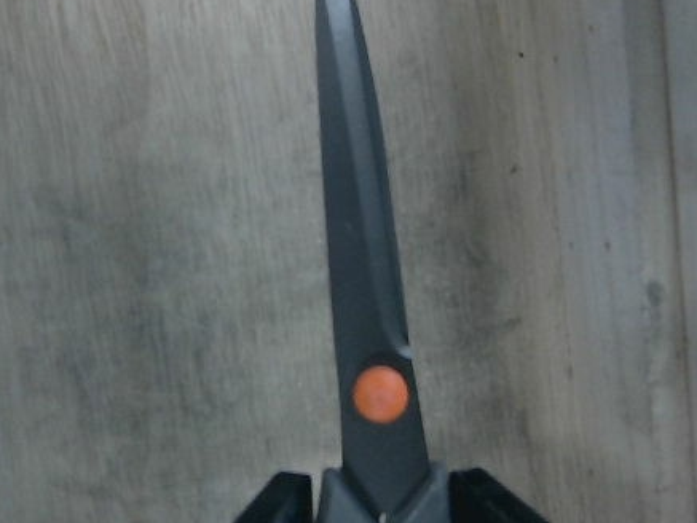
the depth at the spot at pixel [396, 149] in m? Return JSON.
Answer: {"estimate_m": 0.192}
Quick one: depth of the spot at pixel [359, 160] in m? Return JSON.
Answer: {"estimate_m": 0.136}
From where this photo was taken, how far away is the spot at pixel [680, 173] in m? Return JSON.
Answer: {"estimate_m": 0.165}
